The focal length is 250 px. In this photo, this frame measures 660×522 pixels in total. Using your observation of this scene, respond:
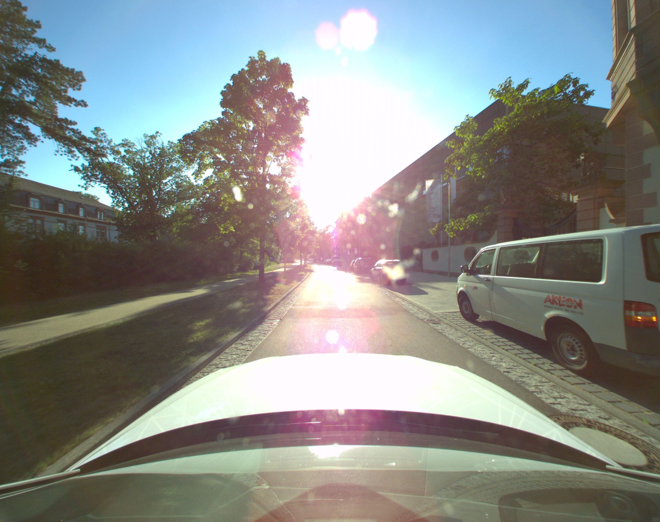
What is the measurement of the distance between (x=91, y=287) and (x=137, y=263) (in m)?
2.40

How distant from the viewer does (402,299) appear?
9.80 metres

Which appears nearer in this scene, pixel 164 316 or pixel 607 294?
pixel 607 294

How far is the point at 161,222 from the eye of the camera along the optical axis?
40.7 m

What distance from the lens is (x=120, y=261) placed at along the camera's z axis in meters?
9.84

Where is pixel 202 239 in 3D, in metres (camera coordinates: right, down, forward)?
(-11.85, -1.77, 22.08)

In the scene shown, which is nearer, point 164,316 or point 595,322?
point 595,322

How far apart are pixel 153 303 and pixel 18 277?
392 centimetres

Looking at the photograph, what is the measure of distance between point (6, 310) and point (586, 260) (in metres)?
11.9

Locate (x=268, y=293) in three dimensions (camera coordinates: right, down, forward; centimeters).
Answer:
(-281, 141, 1048)

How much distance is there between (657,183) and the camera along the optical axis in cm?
599

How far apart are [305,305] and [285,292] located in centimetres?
301

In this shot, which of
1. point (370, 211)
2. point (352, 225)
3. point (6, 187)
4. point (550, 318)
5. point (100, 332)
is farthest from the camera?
point (370, 211)

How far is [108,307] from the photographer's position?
690 centimetres

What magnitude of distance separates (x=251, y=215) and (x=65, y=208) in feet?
195

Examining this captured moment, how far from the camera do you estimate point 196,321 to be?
5871mm

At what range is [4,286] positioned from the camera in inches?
276

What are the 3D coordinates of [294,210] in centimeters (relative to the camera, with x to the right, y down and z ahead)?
(-220, -268, 1357)

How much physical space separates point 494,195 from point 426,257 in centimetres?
905

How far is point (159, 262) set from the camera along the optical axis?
13.5m

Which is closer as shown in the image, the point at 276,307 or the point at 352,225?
the point at 276,307

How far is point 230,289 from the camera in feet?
36.6

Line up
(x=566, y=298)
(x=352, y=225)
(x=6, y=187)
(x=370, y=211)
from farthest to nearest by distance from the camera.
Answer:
(x=370, y=211) → (x=352, y=225) → (x=6, y=187) → (x=566, y=298)
